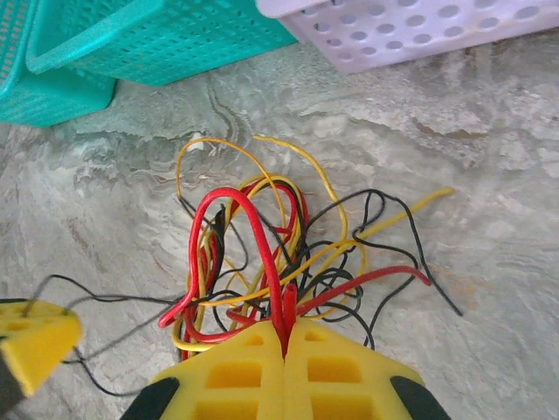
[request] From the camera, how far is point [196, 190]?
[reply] 0.291 meters
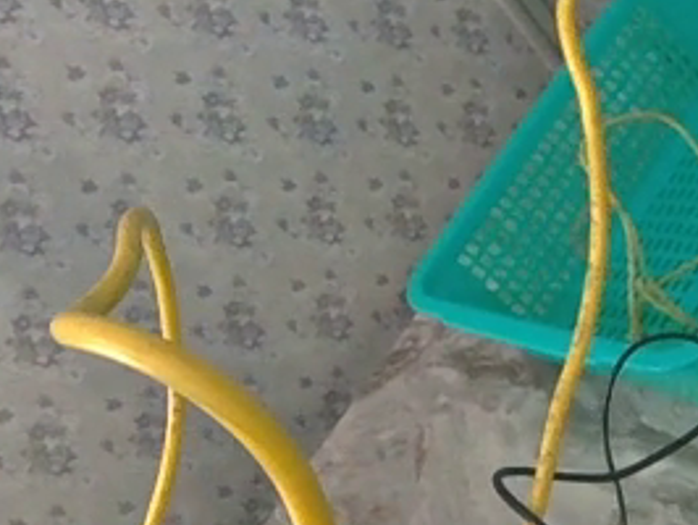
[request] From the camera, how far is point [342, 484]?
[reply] 0.792 meters
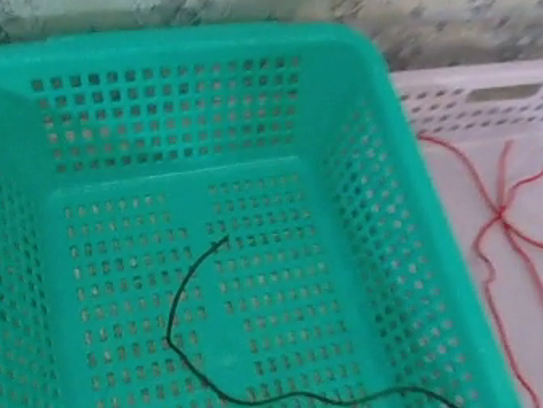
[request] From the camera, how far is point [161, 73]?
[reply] 0.417 meters
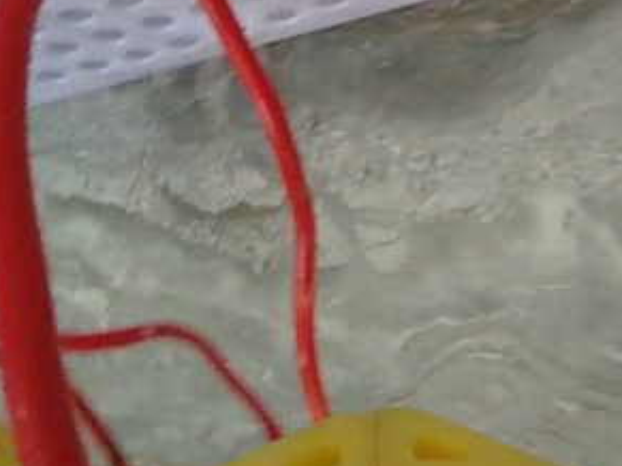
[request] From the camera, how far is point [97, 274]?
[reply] 0.260 meters
